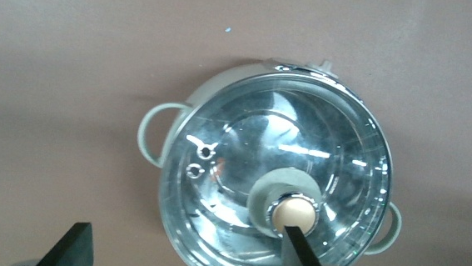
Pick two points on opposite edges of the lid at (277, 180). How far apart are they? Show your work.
Actual size ≈ 23.9 cm
Endpoints: (167, 235), (379, 130)
Size in the image = √((379 - 167)² + (235 - 130)²) = 237 px
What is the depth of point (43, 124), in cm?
44.5
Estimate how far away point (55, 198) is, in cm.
46.5
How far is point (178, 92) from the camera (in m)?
0.443
